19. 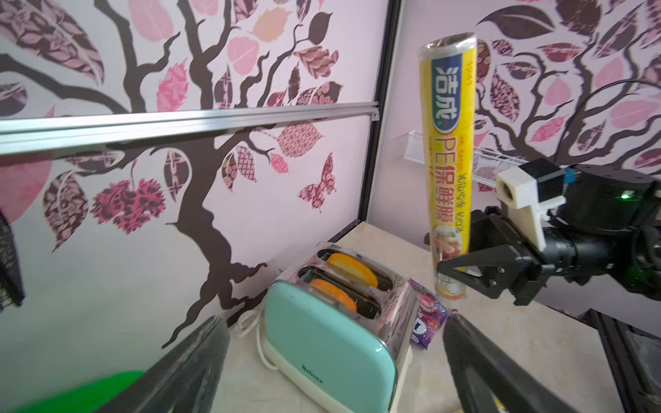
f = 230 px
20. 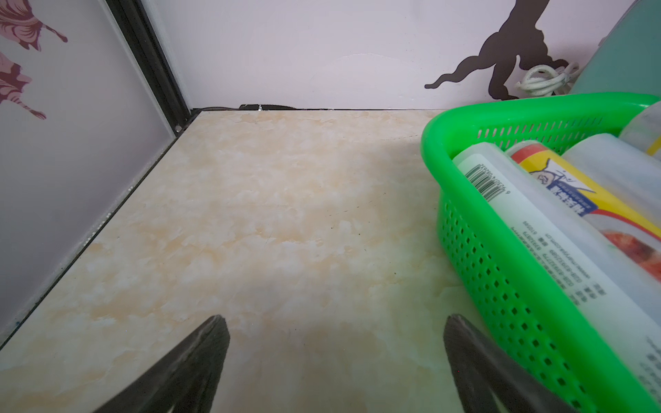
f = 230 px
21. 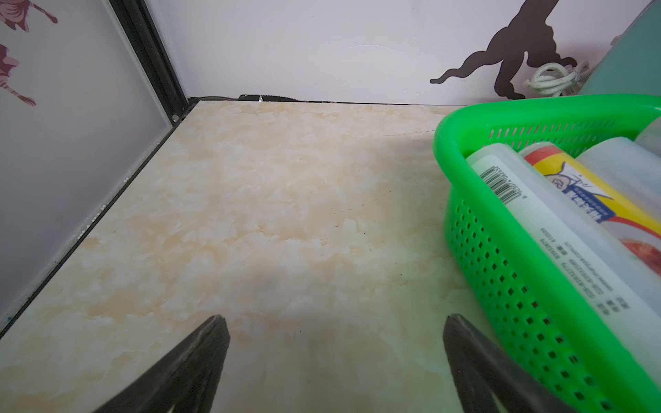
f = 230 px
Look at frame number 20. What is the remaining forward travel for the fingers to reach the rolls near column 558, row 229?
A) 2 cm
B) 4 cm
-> B)
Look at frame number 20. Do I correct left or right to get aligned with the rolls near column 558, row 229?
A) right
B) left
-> A)
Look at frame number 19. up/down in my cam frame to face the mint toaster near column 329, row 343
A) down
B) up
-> A)
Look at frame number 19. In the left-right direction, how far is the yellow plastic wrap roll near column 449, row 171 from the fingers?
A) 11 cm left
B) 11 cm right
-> B)
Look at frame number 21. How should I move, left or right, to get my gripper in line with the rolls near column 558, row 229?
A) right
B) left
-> A)
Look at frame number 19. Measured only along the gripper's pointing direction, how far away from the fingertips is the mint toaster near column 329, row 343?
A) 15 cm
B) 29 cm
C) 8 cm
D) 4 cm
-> A)
